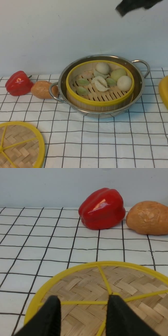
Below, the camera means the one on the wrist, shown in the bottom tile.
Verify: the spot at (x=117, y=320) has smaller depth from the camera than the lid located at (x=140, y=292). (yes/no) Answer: yes
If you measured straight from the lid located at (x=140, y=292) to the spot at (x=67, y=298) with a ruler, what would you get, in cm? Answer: Around 10.0 cm, point to point.
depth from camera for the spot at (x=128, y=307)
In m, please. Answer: Maybe 0.101 m.
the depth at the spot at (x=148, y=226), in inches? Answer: The spot at (x=148, y=226) sits about 17.8 in away.
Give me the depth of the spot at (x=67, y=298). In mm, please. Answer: Around 318 mm.
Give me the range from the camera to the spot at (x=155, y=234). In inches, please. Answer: Close to 18.3 in.
